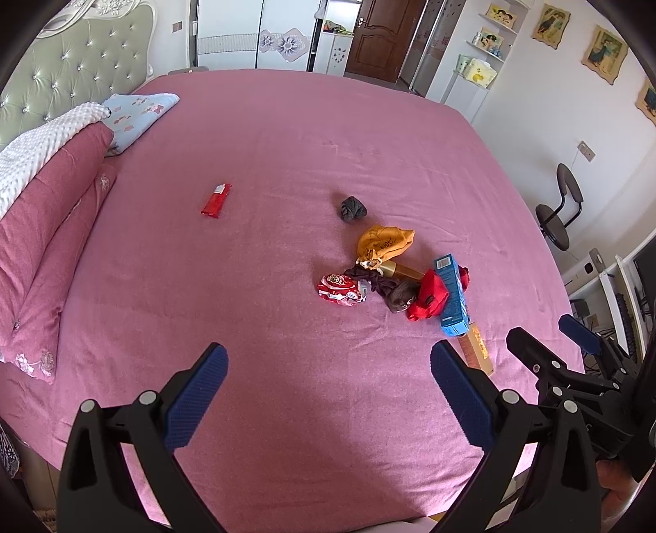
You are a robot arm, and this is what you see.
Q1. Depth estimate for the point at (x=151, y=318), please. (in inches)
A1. Its depth is about 15.7 inches.

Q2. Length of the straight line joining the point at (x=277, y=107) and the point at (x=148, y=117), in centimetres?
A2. Just about 53.9 centimetres.

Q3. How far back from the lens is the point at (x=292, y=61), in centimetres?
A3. 169.0 centimetres from the camera.

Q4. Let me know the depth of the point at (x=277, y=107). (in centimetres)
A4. Looks like 83.3 centimetres.

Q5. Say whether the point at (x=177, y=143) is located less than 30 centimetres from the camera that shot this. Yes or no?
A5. No.

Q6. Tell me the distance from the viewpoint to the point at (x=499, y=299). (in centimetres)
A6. About 56.0 centimetres.

